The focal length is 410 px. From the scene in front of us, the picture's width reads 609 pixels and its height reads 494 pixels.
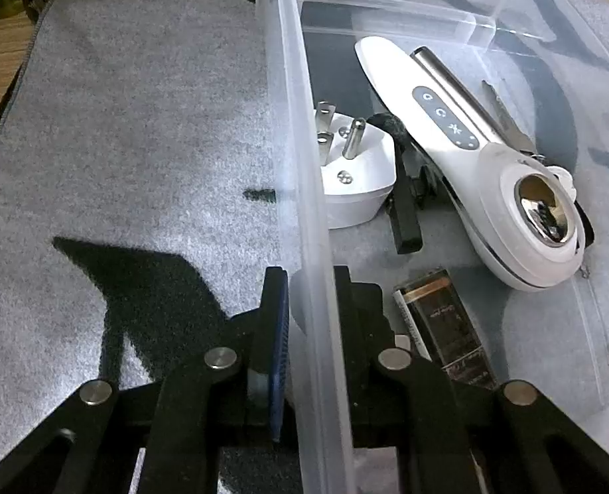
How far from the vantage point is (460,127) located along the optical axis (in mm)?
165

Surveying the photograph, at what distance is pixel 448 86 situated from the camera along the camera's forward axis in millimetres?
179

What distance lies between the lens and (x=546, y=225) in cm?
13.3

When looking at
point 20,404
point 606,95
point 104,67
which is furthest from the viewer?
point 104,67

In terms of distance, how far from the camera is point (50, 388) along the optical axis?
0.392ft

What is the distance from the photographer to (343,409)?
0.068 metres

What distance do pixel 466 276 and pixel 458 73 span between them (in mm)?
129

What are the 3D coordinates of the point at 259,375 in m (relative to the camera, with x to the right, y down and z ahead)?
(-0.009, 0.025, 0.077)

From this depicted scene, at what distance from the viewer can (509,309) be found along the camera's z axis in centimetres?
15.9

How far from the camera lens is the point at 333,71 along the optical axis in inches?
7.80

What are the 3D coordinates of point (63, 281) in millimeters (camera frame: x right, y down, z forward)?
(-91, 16, 135)

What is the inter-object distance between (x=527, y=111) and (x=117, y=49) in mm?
239

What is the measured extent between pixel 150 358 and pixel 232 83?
13.1 centimetres

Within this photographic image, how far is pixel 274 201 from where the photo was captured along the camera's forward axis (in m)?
0.163

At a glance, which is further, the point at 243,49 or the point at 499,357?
the point at 243,49

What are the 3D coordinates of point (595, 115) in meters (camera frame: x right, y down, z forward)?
(0.141, -0.057, 0.153)

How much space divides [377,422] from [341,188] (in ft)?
0.274

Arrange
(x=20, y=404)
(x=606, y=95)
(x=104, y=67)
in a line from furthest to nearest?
(x=104, y=67), (x=606, y=95), (x=20, y=404)

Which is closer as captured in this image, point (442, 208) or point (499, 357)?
point (499, 357)

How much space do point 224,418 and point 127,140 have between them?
0.446 ft

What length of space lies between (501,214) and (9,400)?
19.3 cm

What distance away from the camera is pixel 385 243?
16.3 cm

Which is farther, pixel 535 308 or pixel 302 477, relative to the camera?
pixel 535 308
